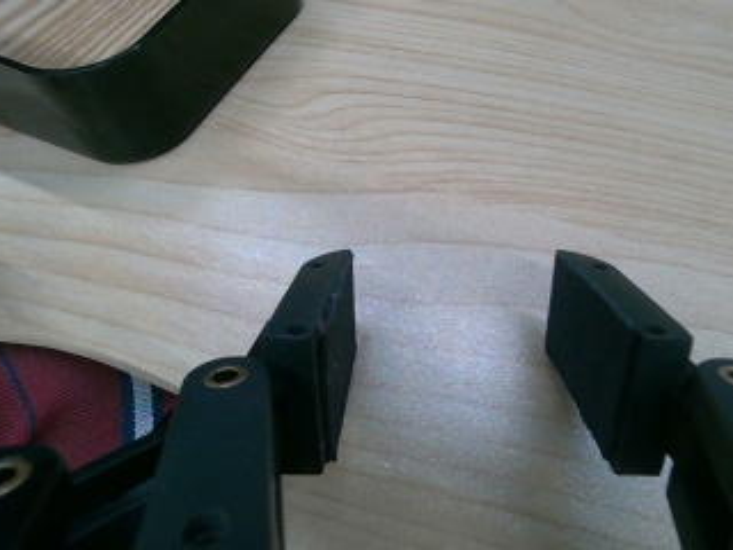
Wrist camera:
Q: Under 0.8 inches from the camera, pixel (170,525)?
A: No.
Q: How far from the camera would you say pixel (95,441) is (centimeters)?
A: 9.6
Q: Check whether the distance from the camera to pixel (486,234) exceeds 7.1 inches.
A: No.
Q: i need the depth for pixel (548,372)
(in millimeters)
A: 106
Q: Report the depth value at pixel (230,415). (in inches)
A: 2.4
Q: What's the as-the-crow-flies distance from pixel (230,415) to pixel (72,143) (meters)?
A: 0.114
